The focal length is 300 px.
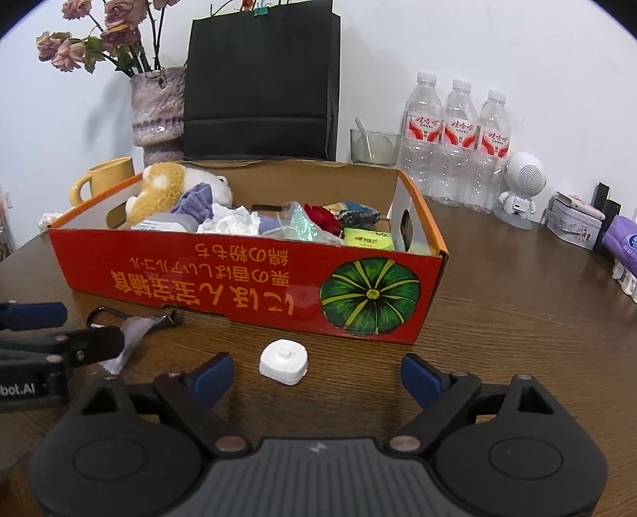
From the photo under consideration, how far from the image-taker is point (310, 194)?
37.1 centimetres

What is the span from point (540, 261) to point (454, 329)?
0.246 metres

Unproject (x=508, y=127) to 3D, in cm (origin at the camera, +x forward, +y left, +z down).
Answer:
(37.1, -31.8, -26.7)

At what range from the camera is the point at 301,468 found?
0.160ft

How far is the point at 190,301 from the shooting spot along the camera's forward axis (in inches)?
7.85

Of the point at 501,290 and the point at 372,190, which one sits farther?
the point at 372,190

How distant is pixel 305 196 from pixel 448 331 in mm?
252

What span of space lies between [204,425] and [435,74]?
1.867ft

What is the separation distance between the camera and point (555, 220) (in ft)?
1.397

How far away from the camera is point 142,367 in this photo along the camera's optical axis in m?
0.165

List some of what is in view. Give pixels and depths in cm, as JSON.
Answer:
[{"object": "small white plastic button-topped block", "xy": [284, 362], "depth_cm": 16.8}, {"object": "red cardboard box", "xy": [247, 278], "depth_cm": 17.9}]

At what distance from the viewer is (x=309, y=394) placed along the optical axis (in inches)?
6.37

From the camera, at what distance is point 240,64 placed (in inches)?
14.00

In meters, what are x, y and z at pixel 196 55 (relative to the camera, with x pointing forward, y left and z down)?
(0.349, 0.206, -0.387)

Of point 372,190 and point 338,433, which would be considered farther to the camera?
point 372,190

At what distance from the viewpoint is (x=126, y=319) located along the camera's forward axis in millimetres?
186

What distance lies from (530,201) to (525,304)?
0.311 meters

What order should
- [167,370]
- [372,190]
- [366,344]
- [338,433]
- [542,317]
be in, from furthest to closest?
[372,190] → [542,317] → [366,344] → [167,370] → [338,433]
